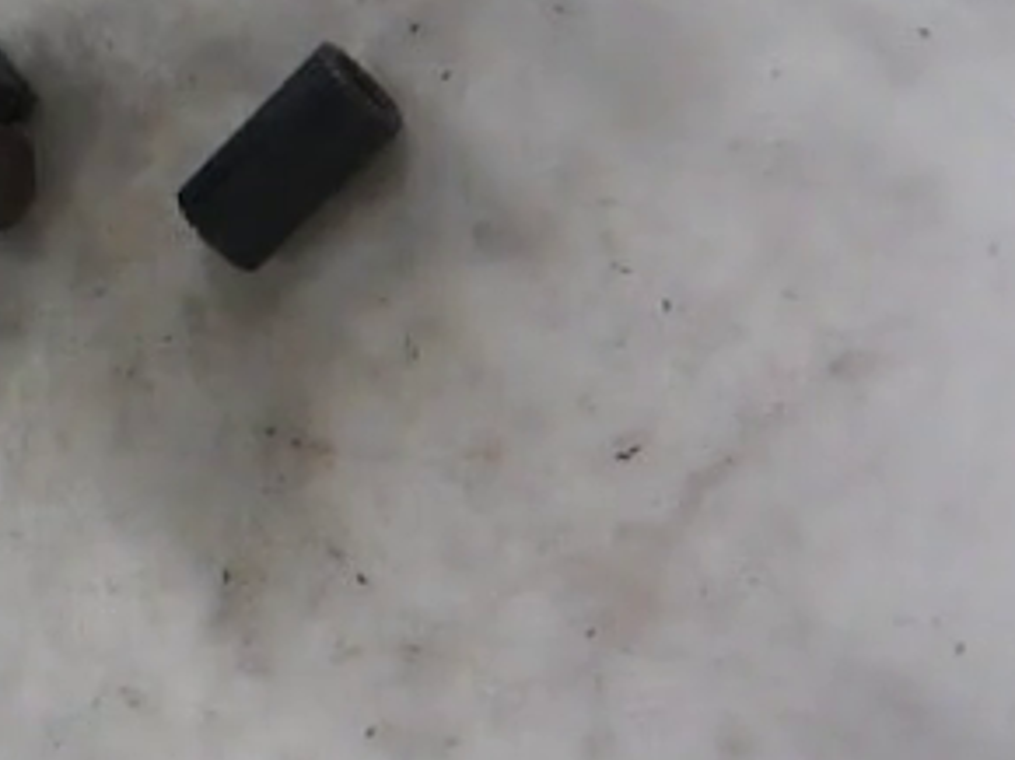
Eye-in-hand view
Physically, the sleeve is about 36mm in length.
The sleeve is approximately 18mm in width.
